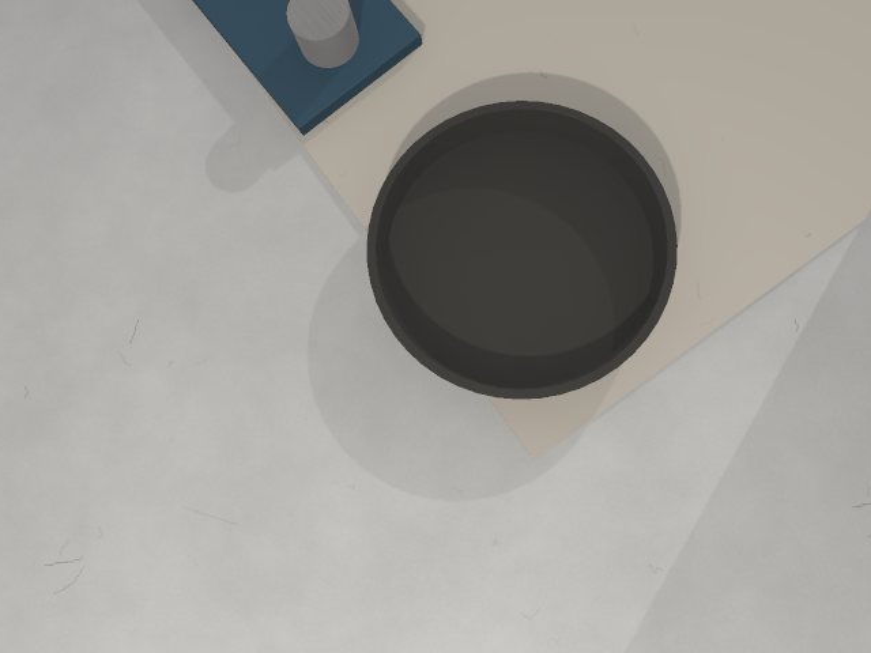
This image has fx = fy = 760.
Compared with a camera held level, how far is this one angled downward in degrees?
79
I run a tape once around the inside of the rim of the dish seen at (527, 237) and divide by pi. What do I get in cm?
11.5
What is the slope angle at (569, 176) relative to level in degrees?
0
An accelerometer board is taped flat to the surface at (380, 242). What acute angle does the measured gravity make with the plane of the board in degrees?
10
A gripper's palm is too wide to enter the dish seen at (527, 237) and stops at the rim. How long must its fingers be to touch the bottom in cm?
1.7
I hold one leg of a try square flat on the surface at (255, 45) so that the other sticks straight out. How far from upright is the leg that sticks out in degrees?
0
